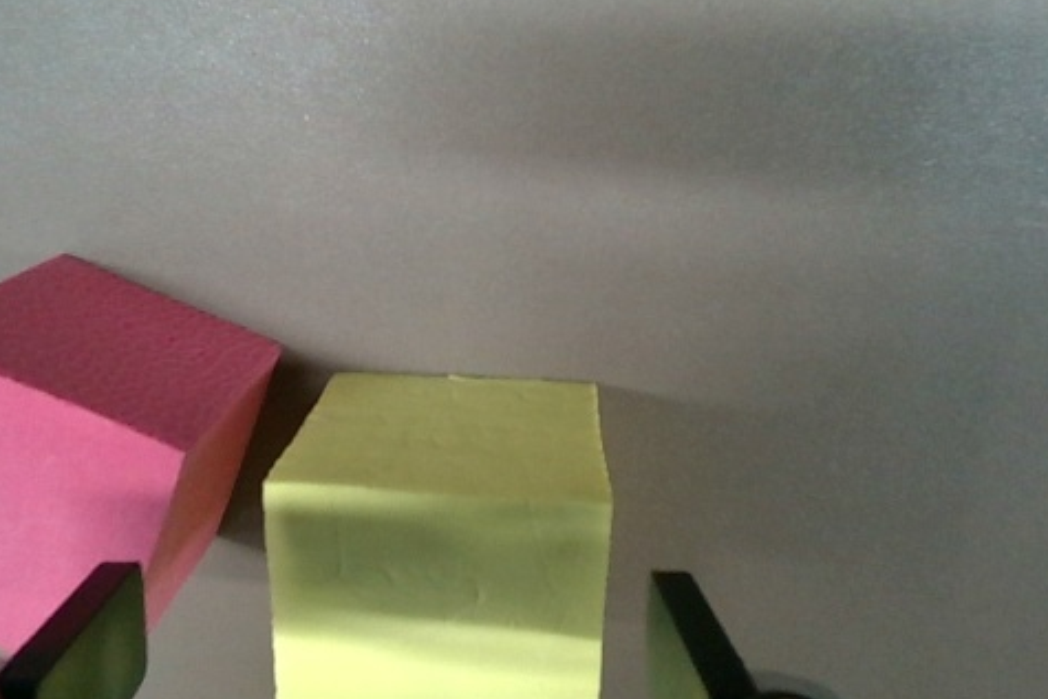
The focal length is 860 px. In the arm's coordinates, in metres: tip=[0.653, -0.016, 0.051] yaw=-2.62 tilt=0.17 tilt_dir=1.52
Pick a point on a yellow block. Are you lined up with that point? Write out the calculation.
Yellow block: pixel (440, 572)
Where the gripper would land: (396, 614)
Gap right in the picture ≈ 0.009 m
Gap up in the picture ≈ 0.012 m
Picture right, in the arm's axes = (cos(yaw), sin(yaw)) = (cos(-2.62), sin(-2.62)) = (-0.867, -0.498)
Picture up, in the arm's axes = (-sin(yaw), cos(yaw)) = (0.498, -0.867)
Move = gap right × picture right + gap up × picture up = 0.009 × (-0.867, -0.498) + 0.012 × (0.498, -0.867) = (-0.002, -0.015) m
New position = tip + move = (0.653, -0.016) + (-0.002, -0.015) = (0.651, -0.031) m
Distance to move = √((-0.002)² + (-0.015)²) = 0.015 m
Lined up (within 0.02 m)? 0.015 < 0.02, so yes
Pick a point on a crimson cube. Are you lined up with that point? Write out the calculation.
Crimson cube: pixel (47, 439)
Where the gripper would land: (396, 614)
Gap right in the picture ≈ -0.063 m
Gap up in the picture ≈ 0.036 m
Picture right, in the arm's axes = (cos(yaw), sin(yaw)) = (cos(-2.62), sin(-2.62)) = (-0.867, -0.498)
Picture up, in the arm's axes = (-sin(yaw), cos(yaw)) = (0.498, -0.867)
Move = gap right × picture right + gap up × picture up = -0.063 × (-0.867, -0.498) + 0.036 × (0.498, -0.867) = (0.073, 0.000) m
New position = tip + move = (0.653, -0.016) + (0.073, 0.000) = (0.726, -0.016) m
Distance to move = √(0.073² + 0.000²) = 0.073 m
Lined up (within 0.02 m)? 0.073 ≥ 0.02, so no
